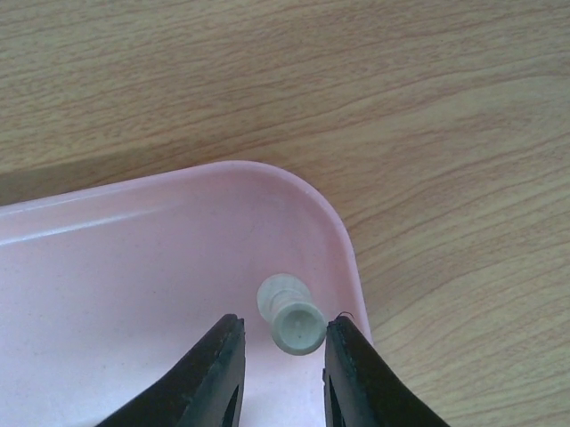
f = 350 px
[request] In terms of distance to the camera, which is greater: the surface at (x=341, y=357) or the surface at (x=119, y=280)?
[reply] the surface at (x=119, y=280)
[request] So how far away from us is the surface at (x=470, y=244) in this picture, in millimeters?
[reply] approximately 124 mm
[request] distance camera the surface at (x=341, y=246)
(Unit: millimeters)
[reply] approximately 105 mm
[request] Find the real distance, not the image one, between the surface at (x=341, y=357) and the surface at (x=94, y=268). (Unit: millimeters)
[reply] approximately 79 mm
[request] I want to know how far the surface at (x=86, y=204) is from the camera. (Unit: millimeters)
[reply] approximately 99 mm
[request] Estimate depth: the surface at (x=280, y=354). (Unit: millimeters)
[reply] approximately 113 mm
